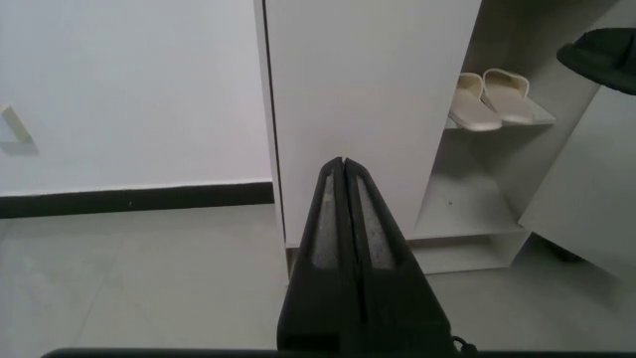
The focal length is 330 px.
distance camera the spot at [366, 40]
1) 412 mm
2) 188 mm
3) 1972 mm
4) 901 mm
1)
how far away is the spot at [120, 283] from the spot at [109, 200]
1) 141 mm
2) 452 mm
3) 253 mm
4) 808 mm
3)
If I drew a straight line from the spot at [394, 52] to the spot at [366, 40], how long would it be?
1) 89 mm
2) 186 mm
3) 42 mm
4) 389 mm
3)
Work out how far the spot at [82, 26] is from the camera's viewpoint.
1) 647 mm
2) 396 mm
1)
